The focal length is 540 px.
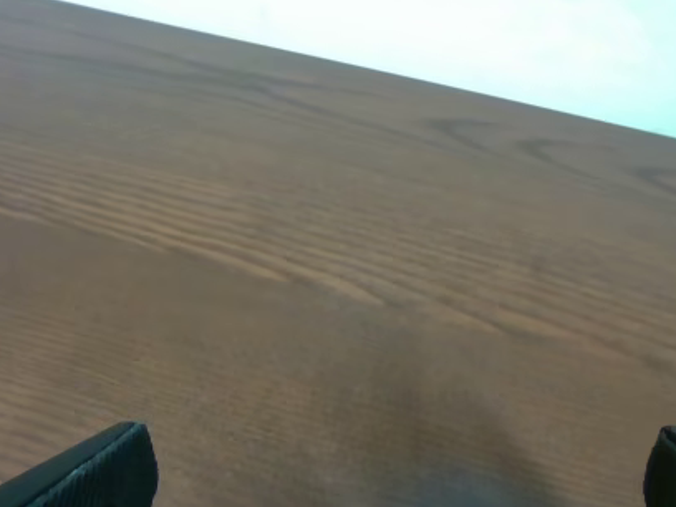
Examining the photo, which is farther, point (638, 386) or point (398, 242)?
point (398, 242)

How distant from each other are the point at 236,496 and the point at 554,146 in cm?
42.7

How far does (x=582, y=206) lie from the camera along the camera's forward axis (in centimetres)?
43.2

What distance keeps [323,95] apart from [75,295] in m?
0.319

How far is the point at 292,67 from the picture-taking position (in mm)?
587

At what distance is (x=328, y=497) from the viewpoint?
236 mm

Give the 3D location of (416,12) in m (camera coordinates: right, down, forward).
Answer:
(0.086, -0.260, 0.578)

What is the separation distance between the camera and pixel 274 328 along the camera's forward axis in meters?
0.308

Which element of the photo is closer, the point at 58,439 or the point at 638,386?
the point at 58,439

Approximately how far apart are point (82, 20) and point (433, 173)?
44.2 centimetres

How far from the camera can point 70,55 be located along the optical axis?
55.5 cm

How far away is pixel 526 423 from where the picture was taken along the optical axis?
0.270 meters

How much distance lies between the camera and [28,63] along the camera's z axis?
530mm

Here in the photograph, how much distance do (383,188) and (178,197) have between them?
0.499 feet

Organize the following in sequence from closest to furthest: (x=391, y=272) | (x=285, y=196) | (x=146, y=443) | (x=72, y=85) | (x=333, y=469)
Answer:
(x=146, y=443)
(x=333, y=469)
(x=391, y=272)
(x=285, y=196)
(x=72, y=85)

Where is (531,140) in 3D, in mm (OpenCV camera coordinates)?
(190, -112, 515)

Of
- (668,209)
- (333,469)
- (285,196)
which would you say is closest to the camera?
(333,469)

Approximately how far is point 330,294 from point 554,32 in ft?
1.348

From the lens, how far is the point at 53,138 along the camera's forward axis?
0.439m

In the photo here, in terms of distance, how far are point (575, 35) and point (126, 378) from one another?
531mm

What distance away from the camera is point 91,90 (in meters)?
0.504

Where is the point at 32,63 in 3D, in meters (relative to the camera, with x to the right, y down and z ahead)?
(-0.281, -0.176, 0.531)

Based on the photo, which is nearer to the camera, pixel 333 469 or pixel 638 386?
pixel 333 469
